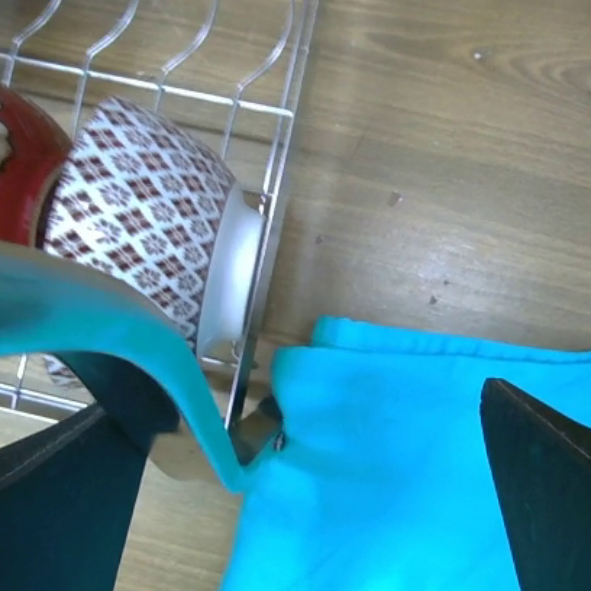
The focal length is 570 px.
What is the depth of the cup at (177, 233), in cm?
19.0
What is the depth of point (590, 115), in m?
0.309
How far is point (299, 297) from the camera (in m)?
0.317
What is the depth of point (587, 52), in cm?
30.9
